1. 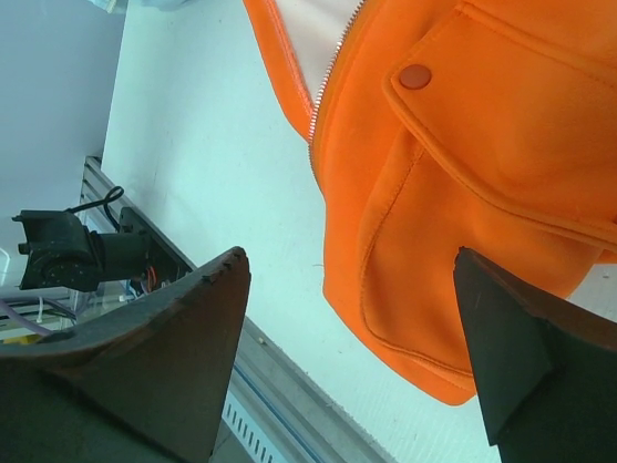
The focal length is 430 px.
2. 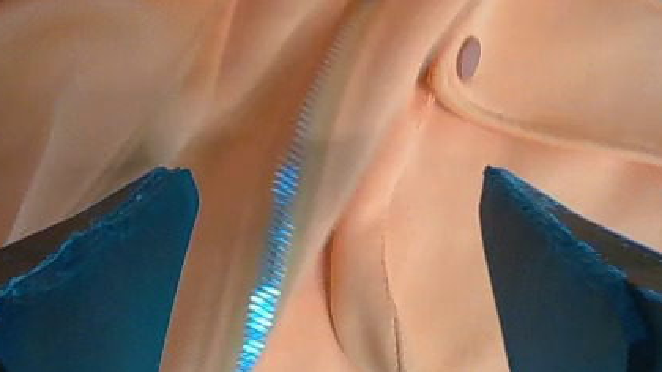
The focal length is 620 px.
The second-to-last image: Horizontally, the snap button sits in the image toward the right.
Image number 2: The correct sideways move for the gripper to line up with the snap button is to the right.
